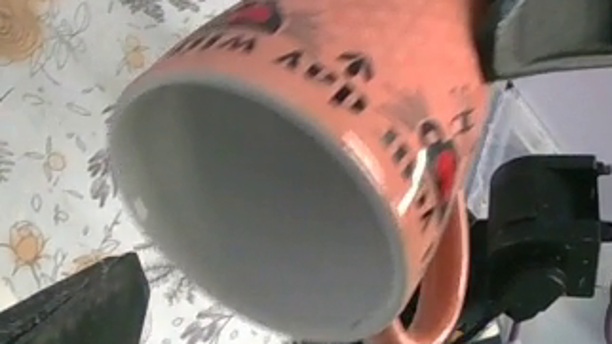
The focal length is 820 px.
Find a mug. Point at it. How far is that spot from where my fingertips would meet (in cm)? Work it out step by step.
Where the fingertips would meet: pixel (372, 275), depth ≈ 14.9 cm
Mug: pixel (299, 124), depth ≈ 13.9 cm
Forward = object depth − fingertip depth = 13.9 − 14.9 = -1.0 cm
Right of the fingertips ≈ -1.2 cm
Down from the fingertips ≈ -2.7 cm
Straight-line distance = √(forward² + right² + down²) = √((-1.0)² + (-1.2)² + (-2.7)²) = 3.1 cm
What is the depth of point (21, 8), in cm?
42.1
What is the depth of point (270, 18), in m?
0.156
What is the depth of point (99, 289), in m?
0.126
